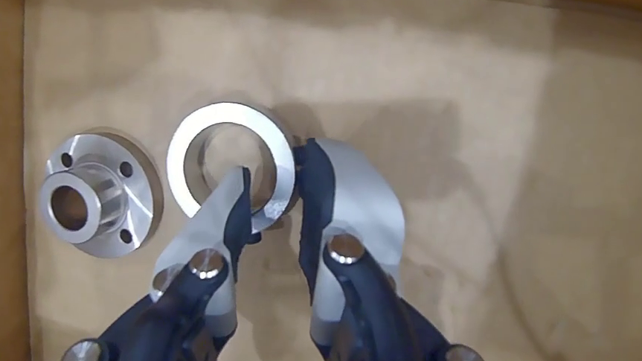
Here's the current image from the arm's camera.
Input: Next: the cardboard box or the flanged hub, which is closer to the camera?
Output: The cardboard box
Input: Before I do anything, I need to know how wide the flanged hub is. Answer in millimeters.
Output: 56 mm
